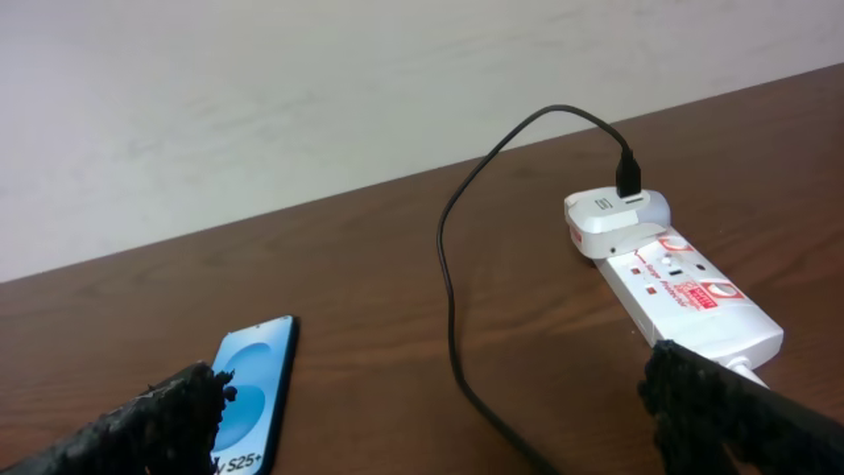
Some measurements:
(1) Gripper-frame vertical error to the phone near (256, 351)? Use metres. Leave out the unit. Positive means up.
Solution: -0.178
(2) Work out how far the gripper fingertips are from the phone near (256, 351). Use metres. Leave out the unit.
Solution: 0.323
